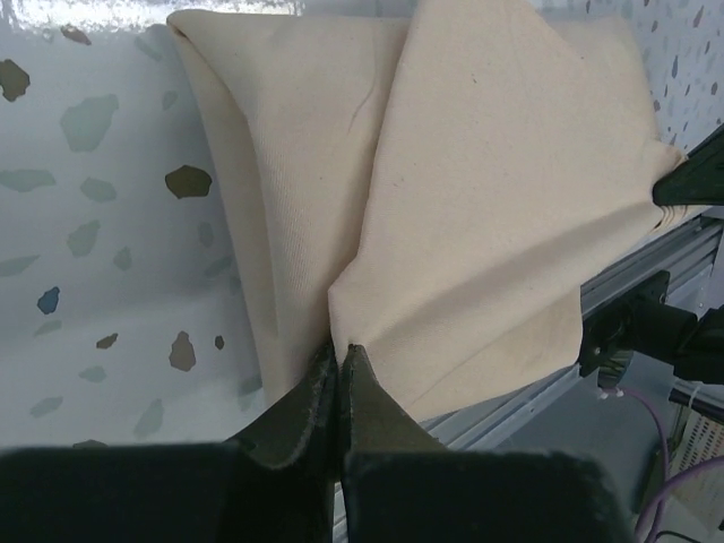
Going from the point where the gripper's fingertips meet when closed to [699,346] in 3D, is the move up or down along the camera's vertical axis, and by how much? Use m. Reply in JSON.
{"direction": "down", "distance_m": 0.047}

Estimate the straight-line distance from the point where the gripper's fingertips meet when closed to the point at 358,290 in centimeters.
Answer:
2.0

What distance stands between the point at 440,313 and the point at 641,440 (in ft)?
2.426

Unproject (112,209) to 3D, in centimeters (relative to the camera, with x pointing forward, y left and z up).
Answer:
(17.3, 10.1, 2.6)

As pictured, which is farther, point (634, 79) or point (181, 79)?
point (634, 79)

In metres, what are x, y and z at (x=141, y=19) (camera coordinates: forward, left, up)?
(0.161, 0.084, 0.094)

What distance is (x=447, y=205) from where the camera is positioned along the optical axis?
183mm

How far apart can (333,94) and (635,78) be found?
23.0 centimetres

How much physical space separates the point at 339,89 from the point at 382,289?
0.246 ft

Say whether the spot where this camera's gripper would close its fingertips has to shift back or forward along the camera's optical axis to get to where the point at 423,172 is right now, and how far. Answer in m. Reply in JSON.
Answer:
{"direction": "forward", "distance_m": 0.028}

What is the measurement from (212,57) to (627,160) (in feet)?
0.785

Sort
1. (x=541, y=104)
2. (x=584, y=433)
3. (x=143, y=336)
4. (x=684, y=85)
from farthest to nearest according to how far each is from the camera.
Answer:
1. (x=584, y=433)
2. (x=684, y=85)
3. (x=541, y=104)
4. (x=143, y=336)

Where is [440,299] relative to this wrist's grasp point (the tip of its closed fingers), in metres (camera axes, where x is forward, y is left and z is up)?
(0.031, -0.037, 0.015)

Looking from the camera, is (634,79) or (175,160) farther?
(634,79)

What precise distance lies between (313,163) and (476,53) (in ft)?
0.338

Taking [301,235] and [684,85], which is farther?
[684,85]

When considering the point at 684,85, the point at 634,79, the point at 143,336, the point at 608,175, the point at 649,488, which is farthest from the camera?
the point at 649,488

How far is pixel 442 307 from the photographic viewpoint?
18.0 cm

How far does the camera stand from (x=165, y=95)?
0.172 m

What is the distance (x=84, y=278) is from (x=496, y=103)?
0.193 meters

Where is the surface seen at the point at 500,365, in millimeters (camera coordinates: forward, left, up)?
(220, -66, -45)

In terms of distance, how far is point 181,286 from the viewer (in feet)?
0.650

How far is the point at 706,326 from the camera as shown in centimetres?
44.6

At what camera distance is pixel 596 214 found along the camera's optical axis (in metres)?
0.255

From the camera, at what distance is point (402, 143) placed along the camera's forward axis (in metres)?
0.170

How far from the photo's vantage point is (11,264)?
158 millimetres

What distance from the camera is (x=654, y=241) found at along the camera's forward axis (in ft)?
1.757
